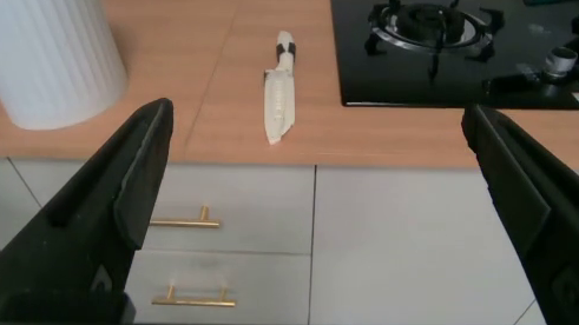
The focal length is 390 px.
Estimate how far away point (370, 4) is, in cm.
74.7
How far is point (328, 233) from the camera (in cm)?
52.7
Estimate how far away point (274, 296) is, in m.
0.664
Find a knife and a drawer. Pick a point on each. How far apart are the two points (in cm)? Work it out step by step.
Knife: pixel (277, 77), depth ~ 52.4 cm
Drawer: pixel (264, 280), depth ~ 62.6 cm
Difference in the image plane ~ 32.1 cm
Depth difference = 62.6 - 52.4 = 10.2 cm
Total distance = sqrt(difference in the image plane**2 + depth difference**2) = sqrt(32.1**2 + 10.2**2) = 33.7 cm
